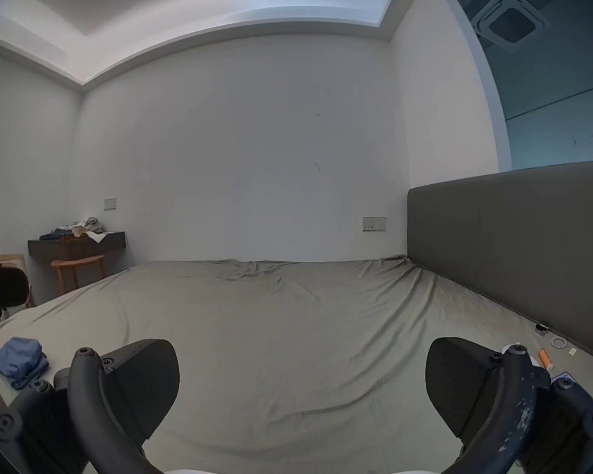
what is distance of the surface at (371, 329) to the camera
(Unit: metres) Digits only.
0.600
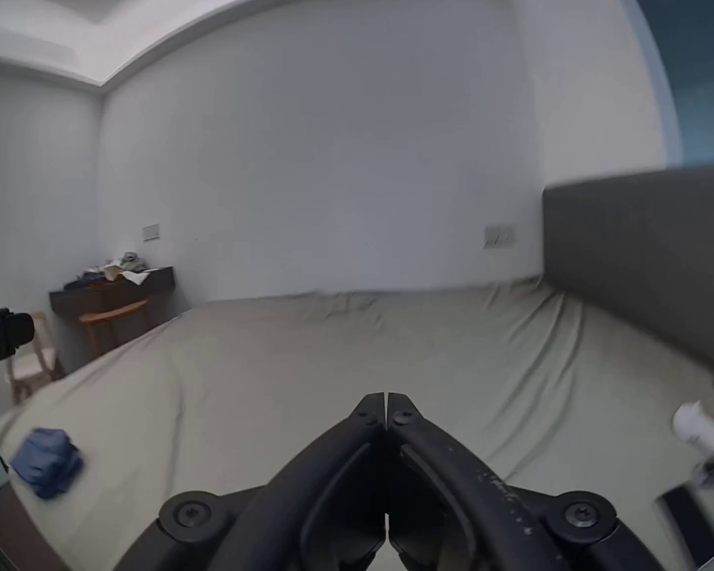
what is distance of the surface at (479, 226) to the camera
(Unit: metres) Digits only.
1.328
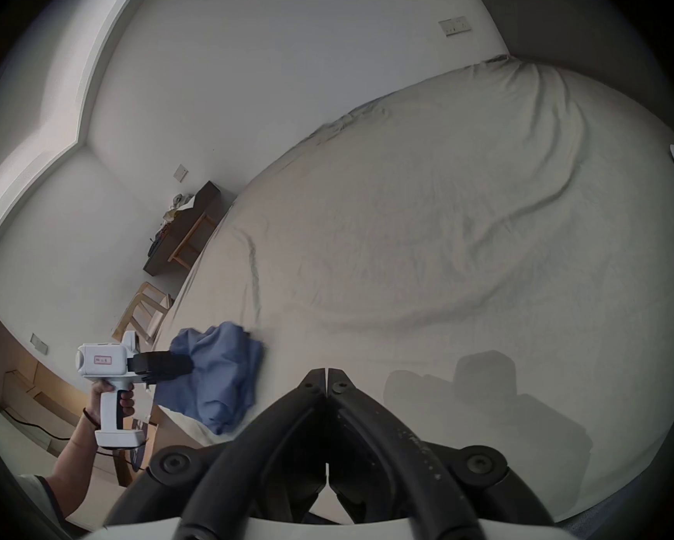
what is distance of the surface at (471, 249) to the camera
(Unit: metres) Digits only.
0.212
